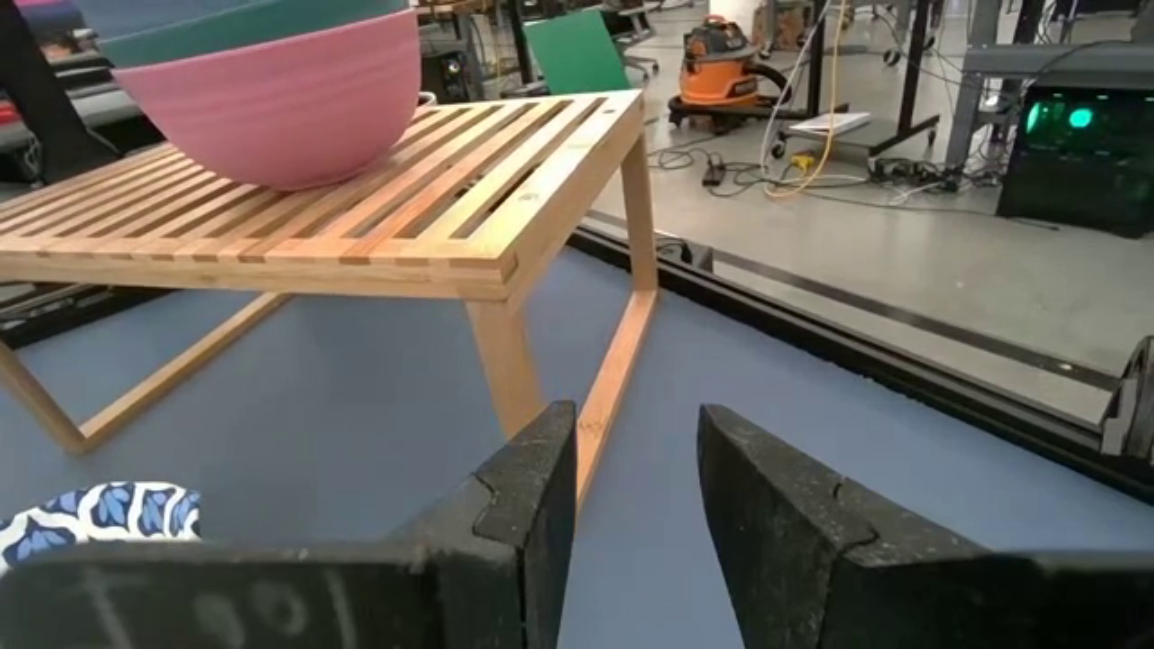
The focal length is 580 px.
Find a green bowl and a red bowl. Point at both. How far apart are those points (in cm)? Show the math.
Green bowl: pixel (246, 26), depth ≈ 25.1 cm
Red bowl: pixel (285, 109), depth ≈ 26.6 cm
Difference across the image ≈ 3.3 cm
Depth difference = 26.6 - 25.1 = 1.5 cm
Distance = sqrt(difference across the image^2 + depth difference^2) = sqrt(3.3^2 + 1.5^2) = 3.6 cm
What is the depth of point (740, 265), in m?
2.011
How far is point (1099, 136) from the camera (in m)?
1.968
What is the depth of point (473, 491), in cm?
7.0
